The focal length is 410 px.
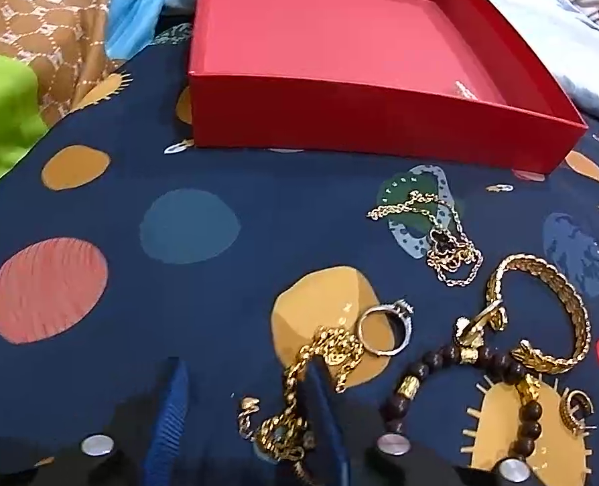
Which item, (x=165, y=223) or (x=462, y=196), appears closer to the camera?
(x=165, y=223)

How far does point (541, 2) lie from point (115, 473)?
119.8 centimetres

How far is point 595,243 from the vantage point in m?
0.206

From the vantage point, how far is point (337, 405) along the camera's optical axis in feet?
0.308

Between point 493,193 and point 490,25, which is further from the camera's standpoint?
point 490,25

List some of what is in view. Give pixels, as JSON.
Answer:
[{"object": "chunky gold chain", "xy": [291, 390]}]

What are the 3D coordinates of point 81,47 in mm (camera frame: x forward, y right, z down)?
(244, -152, -145)

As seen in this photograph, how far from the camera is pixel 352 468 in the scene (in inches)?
2.85

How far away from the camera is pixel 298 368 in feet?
0.428

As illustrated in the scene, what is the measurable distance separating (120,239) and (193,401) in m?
0.075

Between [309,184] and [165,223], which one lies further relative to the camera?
[309,184]

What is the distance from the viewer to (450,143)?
0.218m

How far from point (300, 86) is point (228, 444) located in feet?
0.489

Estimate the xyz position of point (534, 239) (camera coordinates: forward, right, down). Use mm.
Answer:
(195, 126, -3)

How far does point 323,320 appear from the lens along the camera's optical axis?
5.69 inches

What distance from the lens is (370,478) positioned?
0.229 ft

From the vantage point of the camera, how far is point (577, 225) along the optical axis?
21.1 cm

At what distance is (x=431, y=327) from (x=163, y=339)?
3.88 inches
